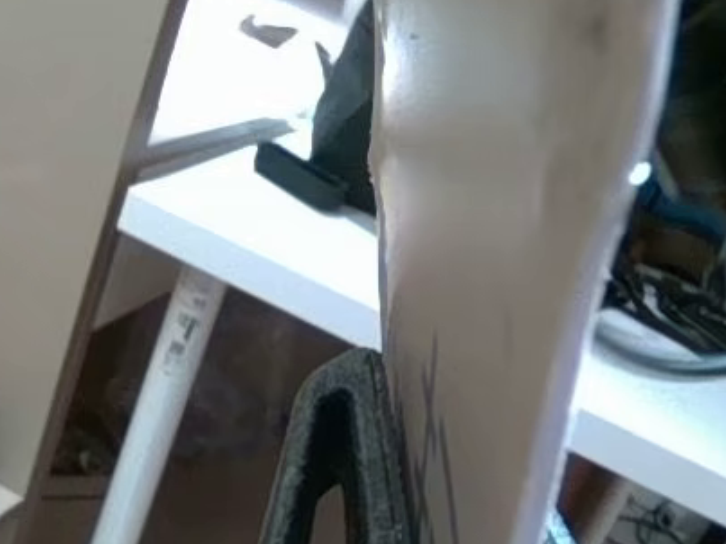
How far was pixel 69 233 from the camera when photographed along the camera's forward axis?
0.929 meters

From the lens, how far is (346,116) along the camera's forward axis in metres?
1.044

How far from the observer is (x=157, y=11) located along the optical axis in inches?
34.27

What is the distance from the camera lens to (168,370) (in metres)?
0.970

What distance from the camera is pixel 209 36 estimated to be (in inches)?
51.03

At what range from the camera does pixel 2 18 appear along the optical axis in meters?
0.906

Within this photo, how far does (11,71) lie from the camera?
0.914 meters

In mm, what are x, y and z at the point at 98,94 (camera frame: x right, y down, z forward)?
(-201, -131, 896)

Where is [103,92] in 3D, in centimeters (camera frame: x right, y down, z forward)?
(-19.7, -13.2, 89.6)

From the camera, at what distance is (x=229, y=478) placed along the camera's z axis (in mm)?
2000

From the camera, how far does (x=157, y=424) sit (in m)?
0.986
